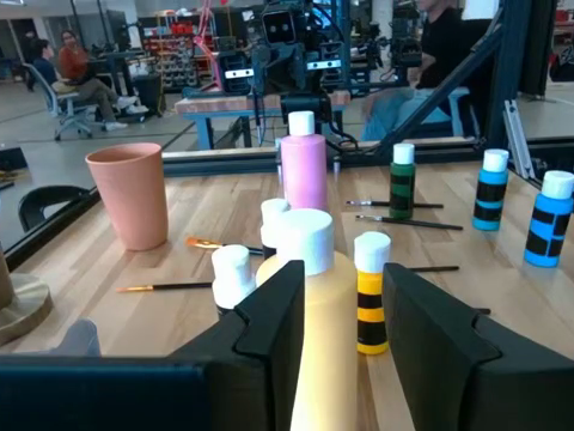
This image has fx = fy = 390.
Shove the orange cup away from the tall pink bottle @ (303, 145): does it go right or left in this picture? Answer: Left.
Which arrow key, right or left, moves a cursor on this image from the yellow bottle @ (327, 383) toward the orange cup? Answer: Left.
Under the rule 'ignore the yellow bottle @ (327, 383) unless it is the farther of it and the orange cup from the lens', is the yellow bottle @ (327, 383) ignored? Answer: Yes.
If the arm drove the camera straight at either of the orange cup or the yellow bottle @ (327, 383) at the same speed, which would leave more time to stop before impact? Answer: The orange cup.
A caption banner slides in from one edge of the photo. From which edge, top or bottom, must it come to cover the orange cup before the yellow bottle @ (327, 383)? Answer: Top.
